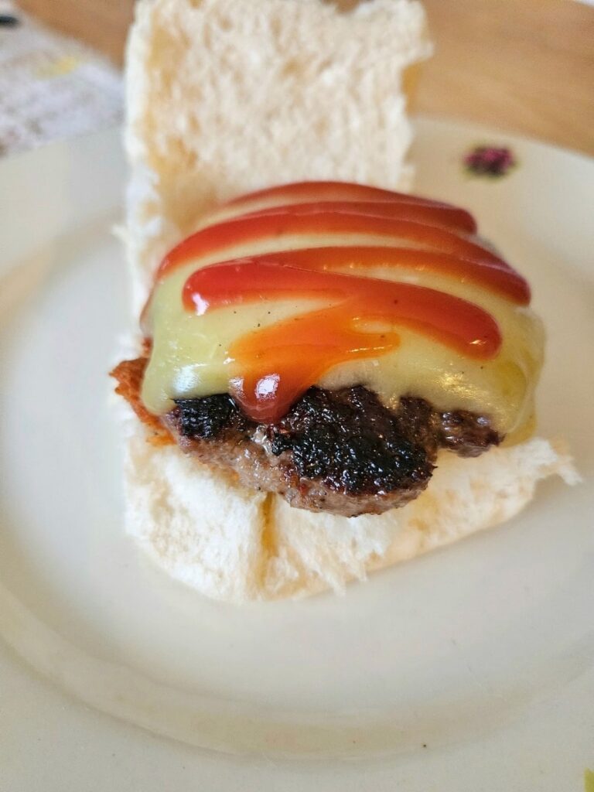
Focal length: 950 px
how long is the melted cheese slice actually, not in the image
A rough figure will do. That's around 88 mm.
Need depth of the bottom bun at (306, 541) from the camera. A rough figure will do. Close to 218 mm.
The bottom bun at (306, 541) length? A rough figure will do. Looks like 104 mm.
